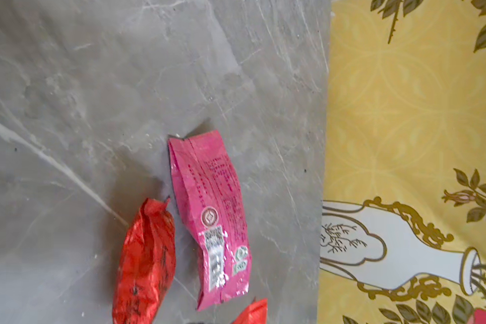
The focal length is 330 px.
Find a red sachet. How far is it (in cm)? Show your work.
Pixel: (148, 256)
Edge pixels: (118, 278), (168, 286)
Apparent span = sqrt((168 - 118)**2 + (286 - 278)**2) = 51 px
Physical span ~ 3.3 cm
Depth = focal length * physical span / apparent span = 330 * 3.3 / 51 = 21.4 cm
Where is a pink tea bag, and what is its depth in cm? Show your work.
Pixel: (208, 190)
Edge pixels: (196, 136), (228, 299)
Apparent span = sqrt((228 - 196)**2 + (299 - 136)**2) = 166 px
Physical span ~ 13.4 cm
Depth = focal length * physical span / apparent span = 330 * 13.4 / 166 = 26.6 cm
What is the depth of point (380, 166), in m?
0.557
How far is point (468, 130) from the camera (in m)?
0.482
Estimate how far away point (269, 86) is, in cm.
39.3
